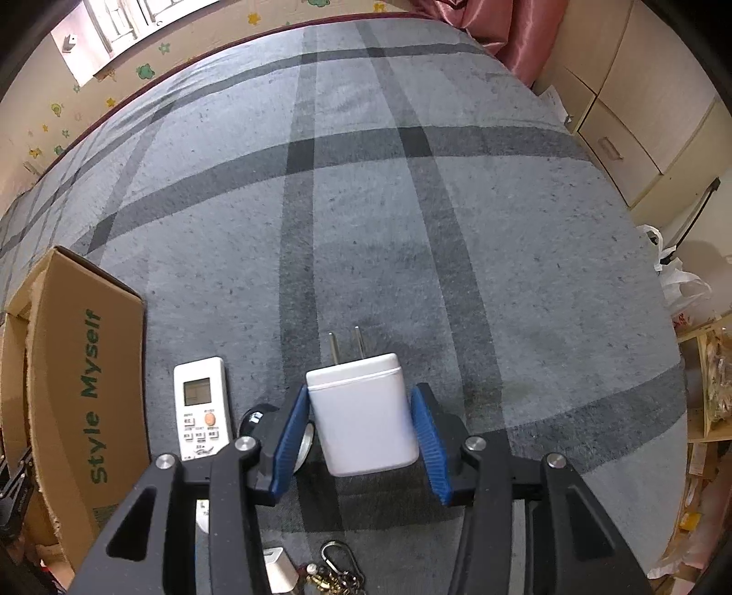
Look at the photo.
Operator: Need depth of the white plug adapter at [364, 412] from the camera. Use inches.
Robot: That's 4.2in.
Operator: distance camera pixel [411, 511]
Use inches.
Robot: Estimated at 5.8in.
Operator: Estimate the distance between the camera and pixel [278, 155]. Use inches.
Robot: About 9.9in from the camera.
Operator: I'd like the distance from the camera to the white remote at [201, 407]. Use inches.
Robot: It's 6.8in away.
Operator: Find the depth of pixel [223, 139]. Use inches.
Robot: It's roughly 10.9in from the lens.
Operator: Compute the depth of pixel [440, 341] in camera coordinates. Use inches.
Robot: Close to 7.1in.
